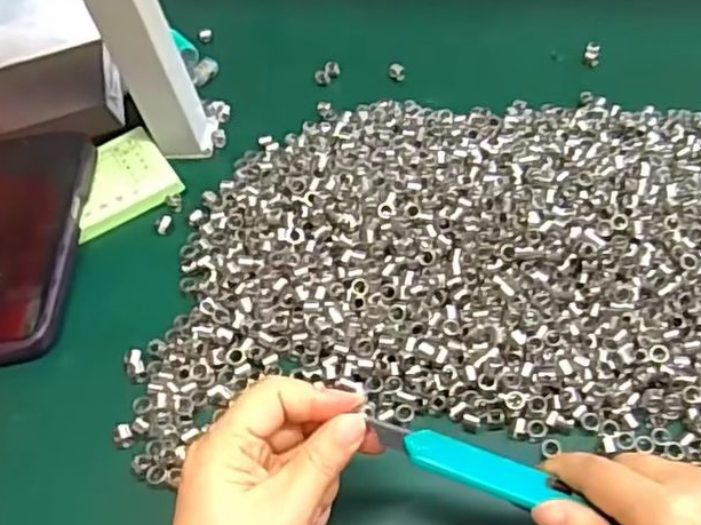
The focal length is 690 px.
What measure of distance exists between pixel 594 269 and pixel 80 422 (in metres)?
0.313

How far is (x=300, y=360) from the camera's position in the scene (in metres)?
0.402

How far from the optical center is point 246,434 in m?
0.283

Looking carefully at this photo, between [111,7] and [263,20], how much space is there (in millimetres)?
212

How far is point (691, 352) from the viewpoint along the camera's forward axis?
35.0 centimetres

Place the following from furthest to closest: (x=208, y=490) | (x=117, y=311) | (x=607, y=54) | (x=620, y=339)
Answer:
(x=607, y=54), (x=117, y=311), (x=620, y=339), (x=208, y=490)

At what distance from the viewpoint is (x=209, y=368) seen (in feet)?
1.324

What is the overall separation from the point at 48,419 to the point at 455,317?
242mm

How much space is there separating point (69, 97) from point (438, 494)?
1.266 feet

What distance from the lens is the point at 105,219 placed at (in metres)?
0.494

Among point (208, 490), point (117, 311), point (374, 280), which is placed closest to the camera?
point (208, 490)

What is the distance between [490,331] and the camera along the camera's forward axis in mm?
376

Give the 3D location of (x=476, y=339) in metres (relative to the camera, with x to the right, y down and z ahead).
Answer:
(0.072, 0.043, 0.377)

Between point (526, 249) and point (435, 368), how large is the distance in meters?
0.089

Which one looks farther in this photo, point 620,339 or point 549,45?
point 549,45

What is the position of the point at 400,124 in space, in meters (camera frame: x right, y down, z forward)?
(0.040, -0.099, 0.508)

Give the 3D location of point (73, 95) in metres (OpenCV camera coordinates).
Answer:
(-0.187, -0.115, 0.542)

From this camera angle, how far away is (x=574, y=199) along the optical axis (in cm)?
40.8

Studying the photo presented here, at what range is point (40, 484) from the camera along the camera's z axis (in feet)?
1.341

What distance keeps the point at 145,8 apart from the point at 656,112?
0.349 metres

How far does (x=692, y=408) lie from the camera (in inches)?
13.24

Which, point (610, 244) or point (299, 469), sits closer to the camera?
point (299, 469)

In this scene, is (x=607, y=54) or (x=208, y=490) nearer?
(x=208, y=490)
